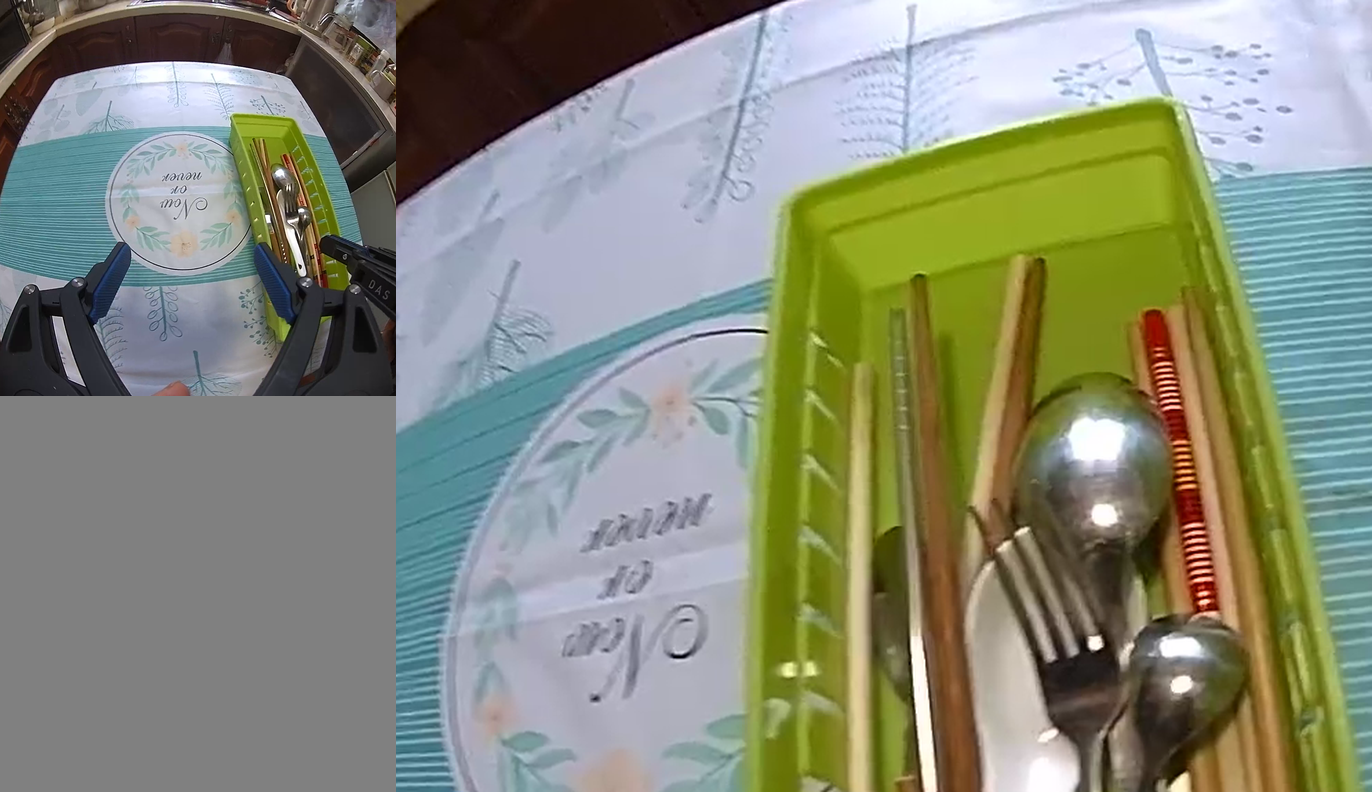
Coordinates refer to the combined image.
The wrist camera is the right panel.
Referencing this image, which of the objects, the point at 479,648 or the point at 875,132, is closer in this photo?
the point at 479,648

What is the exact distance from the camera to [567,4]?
0.800 meters

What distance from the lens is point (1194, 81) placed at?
29.4cm

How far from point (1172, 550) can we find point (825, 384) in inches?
4.14

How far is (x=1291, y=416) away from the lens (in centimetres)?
20.4

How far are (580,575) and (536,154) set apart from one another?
32.1 cm

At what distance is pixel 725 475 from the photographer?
0.268 metres

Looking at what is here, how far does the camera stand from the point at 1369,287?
21.7 centimetres

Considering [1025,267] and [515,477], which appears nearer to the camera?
[1025,267]

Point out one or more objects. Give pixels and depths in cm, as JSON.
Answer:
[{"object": "fork", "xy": [1066, 638], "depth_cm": 17.8}, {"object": "green tray", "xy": [801, 571], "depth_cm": 19.7}]

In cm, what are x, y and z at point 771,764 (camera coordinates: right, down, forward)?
(-2.5, 7.4, 16.1)

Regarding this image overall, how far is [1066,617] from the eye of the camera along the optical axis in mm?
181

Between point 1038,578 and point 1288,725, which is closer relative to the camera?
point 1288,725

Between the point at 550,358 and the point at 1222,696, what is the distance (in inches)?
11.85

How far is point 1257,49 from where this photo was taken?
29.4cm

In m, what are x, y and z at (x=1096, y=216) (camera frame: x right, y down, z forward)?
(0.062, -0.057, 0.250)

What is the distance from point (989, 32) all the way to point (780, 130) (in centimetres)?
10.1

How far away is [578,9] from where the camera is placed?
31.68 inches
